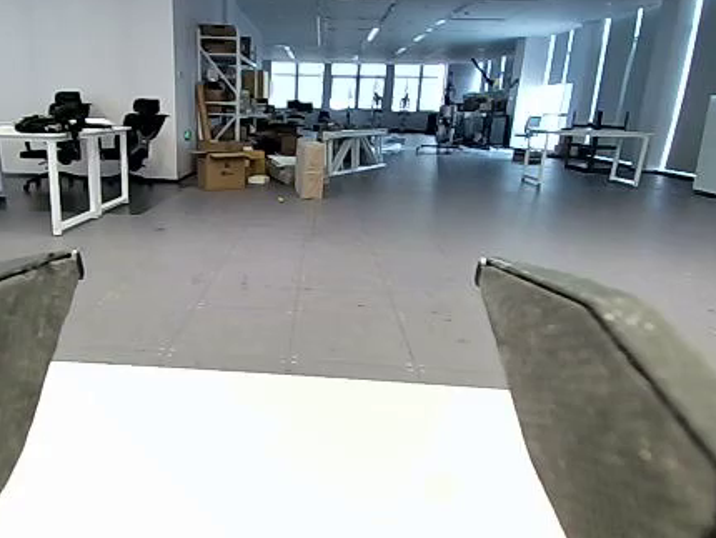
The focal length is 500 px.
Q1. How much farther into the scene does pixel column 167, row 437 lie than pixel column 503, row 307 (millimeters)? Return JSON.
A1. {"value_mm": 250}

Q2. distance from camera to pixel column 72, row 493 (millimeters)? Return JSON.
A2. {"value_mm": 287}

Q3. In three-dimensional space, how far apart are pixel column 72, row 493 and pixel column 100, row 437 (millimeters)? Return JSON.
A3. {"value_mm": 51}

